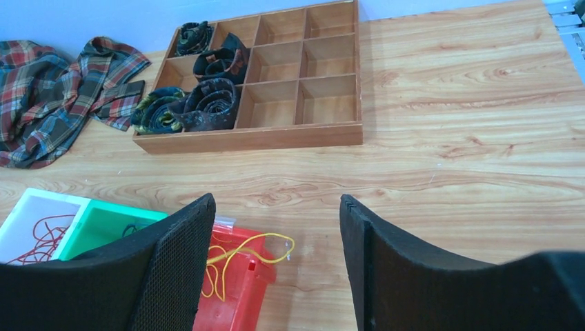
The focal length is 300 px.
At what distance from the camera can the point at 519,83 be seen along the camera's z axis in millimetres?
403

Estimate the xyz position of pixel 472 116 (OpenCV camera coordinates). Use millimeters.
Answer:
(246, -64, 396)

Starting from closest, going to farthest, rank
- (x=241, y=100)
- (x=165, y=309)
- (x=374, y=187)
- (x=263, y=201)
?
1. (x=165, y=309)
2. (x=374, y=187)
3. (x=263, y=201)
4. (x=241, y=100)

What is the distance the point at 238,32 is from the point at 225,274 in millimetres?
425

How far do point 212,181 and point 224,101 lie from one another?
0.126 metres

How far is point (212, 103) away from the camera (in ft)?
1.529

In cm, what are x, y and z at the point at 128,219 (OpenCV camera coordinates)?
(-20.1, 7.0, 36.8)

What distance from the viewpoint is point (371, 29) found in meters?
0.519

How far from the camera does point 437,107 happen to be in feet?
1.361

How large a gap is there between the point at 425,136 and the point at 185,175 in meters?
0.354

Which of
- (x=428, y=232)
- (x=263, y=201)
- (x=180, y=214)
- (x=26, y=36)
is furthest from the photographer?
(x=26, y=36)

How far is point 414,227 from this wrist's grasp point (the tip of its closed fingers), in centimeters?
25.4

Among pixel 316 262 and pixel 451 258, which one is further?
pixel 316 262

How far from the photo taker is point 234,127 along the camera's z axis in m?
0.428

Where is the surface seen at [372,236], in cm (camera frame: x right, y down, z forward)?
(2.6, 2.3, 9.3)

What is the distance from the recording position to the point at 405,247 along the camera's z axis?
0.082 metres

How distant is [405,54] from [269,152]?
0.270m

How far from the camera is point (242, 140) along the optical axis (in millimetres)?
430

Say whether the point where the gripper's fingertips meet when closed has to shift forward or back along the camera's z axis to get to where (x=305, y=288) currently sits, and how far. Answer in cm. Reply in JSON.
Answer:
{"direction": "forward", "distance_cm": 19.2}

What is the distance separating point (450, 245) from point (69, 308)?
0.357m

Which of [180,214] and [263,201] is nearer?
[180,214]

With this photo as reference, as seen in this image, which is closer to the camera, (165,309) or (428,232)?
(165,309)

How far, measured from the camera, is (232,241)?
32.2 cm

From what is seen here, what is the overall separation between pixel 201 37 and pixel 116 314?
53.3 cm

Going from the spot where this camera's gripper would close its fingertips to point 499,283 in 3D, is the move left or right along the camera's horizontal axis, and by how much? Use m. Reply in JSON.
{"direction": "right", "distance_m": 0.036}

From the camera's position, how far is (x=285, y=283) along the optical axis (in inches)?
13.71

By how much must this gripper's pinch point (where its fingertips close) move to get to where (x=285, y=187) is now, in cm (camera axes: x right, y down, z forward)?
(0.1, 1.3, 26.0)
